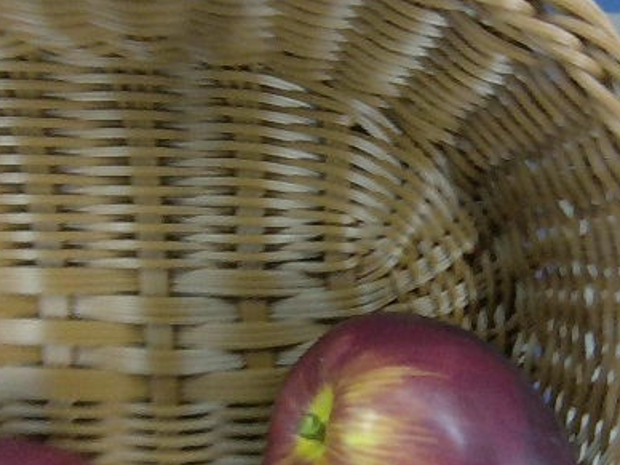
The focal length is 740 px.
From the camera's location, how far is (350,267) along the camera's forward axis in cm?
23.6

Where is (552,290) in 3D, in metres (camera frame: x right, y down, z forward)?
(0.075, 0.018, 0.228)

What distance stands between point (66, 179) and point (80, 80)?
1.18 inches

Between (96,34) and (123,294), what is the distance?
0.077 metres

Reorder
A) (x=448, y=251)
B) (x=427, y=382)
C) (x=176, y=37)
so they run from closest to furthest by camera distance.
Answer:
(x=427, y=382)
(x=176, y=37)
(x=448, y=251)

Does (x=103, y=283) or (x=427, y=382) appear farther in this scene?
(x=103, y=283)

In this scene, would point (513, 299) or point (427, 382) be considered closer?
point (427, 382)

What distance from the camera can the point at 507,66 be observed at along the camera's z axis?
197 mm

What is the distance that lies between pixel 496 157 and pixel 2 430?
17.4cm

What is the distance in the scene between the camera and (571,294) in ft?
0.726

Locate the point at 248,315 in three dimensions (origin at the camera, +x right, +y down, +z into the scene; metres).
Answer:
(-0.019, 0.026, 0.236)

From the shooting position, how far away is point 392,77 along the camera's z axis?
0.221m

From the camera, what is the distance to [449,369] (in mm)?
187

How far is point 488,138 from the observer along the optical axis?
223mm

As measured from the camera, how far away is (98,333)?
23.2 cm

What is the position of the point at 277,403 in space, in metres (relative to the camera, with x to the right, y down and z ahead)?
(-0.009, 0.048, 0.205)

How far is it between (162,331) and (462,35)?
125 millimetres

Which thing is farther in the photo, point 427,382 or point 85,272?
point 85,272

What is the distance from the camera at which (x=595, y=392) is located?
21.4 cm

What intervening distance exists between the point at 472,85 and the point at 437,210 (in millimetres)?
46

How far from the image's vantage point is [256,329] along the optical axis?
9.25 inches

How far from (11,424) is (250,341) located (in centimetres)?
7.8

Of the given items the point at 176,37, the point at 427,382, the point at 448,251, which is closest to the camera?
the point at 427,382
